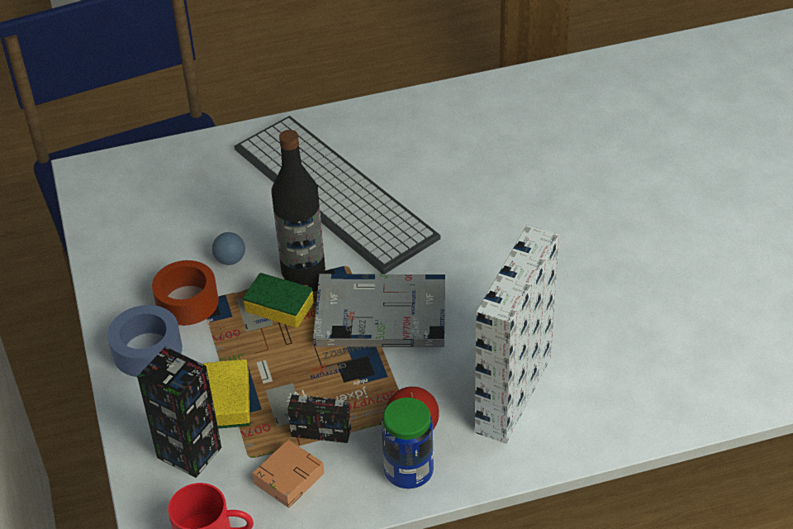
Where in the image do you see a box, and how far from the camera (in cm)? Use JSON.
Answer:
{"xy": [319, 418], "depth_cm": 221.9}

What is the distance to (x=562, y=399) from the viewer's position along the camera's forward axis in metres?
2.302

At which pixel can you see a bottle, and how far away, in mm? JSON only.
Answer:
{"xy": [297, 216], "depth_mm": 2373}

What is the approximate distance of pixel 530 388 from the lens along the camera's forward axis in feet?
7.506

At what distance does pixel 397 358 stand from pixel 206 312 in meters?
0.331

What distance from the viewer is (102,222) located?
2.614 m

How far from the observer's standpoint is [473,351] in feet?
7.796

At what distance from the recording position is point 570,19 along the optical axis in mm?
4549

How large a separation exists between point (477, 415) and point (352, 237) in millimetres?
467

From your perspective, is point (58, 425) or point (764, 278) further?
point (58, 425)

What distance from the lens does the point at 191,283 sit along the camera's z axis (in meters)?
2.491

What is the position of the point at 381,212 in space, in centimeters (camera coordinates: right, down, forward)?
(-2.7, -9.1, 258.5)

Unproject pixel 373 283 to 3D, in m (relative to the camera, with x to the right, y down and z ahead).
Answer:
(-0.038, 0.031, 2.461)

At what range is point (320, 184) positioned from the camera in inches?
104.01

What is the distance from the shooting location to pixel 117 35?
3322 mm

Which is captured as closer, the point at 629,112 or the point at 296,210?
the point at 296,210

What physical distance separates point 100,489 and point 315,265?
1.163 metres

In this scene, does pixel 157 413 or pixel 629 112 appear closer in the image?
pixel 157 413

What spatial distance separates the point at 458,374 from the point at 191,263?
495 mm
